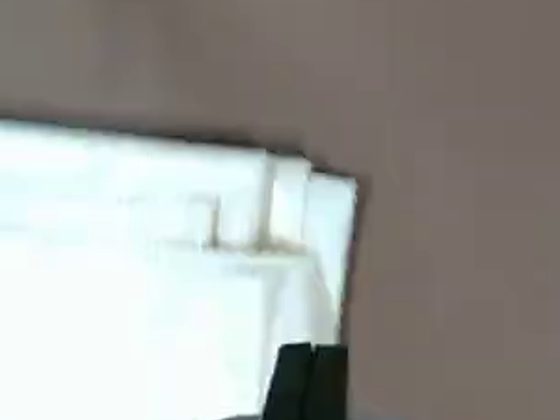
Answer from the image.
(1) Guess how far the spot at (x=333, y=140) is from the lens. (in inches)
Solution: 14.5 inches
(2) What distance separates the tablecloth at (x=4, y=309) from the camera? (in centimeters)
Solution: 40.2 centimeters
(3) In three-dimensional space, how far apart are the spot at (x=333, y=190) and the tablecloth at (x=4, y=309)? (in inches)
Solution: 7.3 inches
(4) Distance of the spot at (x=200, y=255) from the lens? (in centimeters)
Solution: 37.8 centimeters
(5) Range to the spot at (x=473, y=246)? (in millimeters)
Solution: 355 millimeters
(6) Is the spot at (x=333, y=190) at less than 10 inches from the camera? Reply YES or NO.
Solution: NO
